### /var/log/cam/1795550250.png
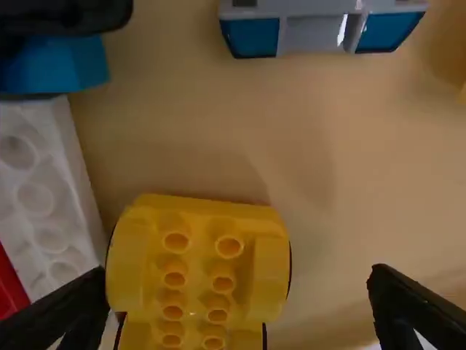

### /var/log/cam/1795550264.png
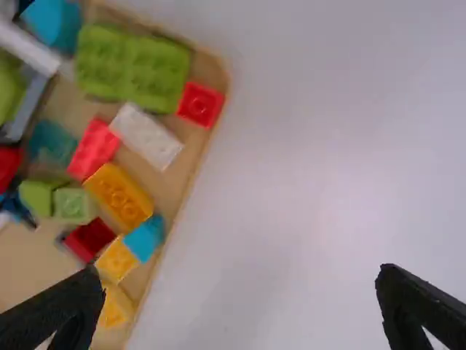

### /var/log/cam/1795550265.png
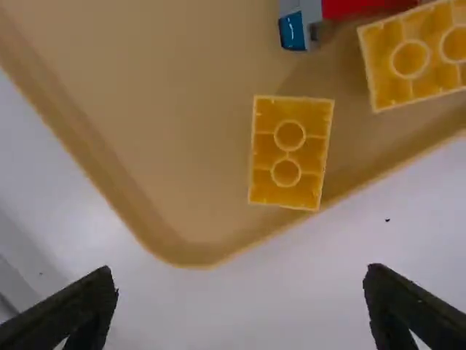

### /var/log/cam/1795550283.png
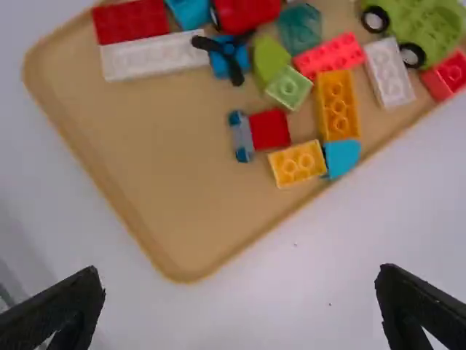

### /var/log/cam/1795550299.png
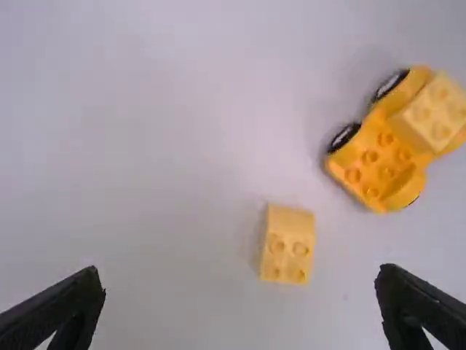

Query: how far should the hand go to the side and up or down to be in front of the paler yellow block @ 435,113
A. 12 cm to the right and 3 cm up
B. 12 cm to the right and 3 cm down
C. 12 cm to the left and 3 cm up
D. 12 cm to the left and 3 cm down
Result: A
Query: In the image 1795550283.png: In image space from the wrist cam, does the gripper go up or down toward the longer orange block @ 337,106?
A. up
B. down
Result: A
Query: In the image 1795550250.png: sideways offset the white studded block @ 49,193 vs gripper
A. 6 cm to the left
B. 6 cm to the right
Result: A
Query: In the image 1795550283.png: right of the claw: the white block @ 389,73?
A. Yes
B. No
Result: A
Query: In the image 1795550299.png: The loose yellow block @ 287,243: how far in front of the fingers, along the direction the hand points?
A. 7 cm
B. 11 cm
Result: A
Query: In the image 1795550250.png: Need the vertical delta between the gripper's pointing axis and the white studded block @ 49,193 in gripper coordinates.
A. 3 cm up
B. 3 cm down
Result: A
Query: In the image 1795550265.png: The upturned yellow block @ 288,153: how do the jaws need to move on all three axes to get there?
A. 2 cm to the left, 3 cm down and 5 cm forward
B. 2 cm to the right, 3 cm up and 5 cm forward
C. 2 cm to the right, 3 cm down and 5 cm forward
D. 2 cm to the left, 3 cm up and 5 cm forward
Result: B
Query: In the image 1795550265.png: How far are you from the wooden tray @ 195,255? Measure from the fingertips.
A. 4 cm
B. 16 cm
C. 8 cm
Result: C
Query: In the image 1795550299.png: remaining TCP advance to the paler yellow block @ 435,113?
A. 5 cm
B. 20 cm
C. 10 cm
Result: C
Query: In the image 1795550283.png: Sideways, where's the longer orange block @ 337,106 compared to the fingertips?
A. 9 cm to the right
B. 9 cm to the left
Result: A
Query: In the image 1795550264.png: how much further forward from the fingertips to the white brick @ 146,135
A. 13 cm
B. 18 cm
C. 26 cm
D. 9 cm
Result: B
